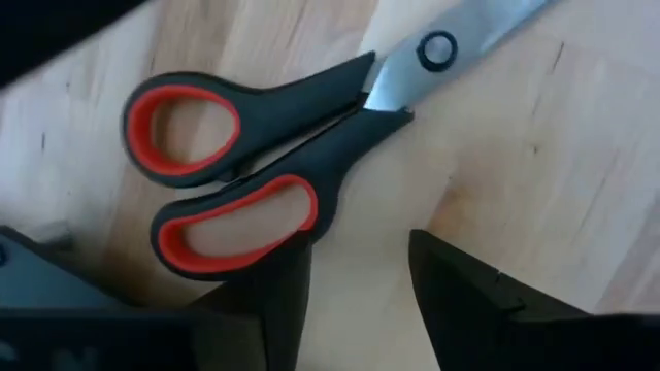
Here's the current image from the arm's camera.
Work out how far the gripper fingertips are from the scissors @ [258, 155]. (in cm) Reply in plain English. I'd put it at 4.7 centimetres.
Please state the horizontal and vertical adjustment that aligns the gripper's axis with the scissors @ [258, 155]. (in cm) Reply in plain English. The gripper should go 3.5 centimetres left and 2.7 centimetres up.
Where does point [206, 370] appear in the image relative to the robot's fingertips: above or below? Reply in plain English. In the image, point [206, 370] is below the robot's fingertips.
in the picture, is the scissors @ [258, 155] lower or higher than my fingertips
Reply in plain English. In the picture, the scissors @ [258, 155] appears higher than the fingertips.
